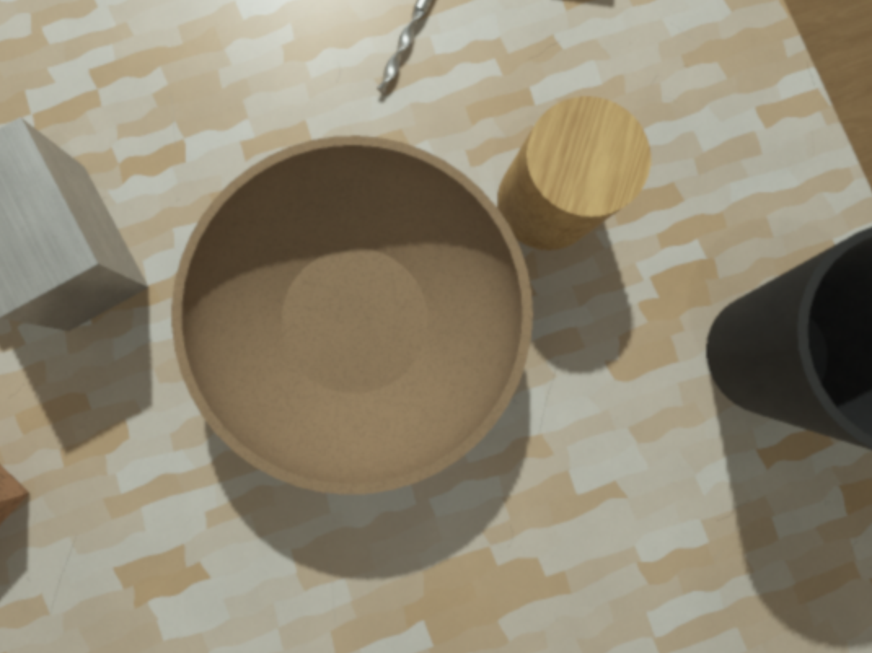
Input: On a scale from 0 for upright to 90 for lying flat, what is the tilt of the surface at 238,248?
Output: 40 deg
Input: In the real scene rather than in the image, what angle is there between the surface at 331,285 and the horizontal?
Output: 0 deg
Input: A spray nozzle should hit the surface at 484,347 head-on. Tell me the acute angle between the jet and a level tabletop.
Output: 40 deg
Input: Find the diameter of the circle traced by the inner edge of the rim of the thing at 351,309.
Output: 4.9 in
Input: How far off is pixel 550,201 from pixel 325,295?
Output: 4.1 in
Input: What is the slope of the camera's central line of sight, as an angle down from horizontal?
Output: 83 deg
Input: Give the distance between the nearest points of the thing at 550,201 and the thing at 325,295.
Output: 0.4 in
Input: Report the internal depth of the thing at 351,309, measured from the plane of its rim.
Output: 1.6 in
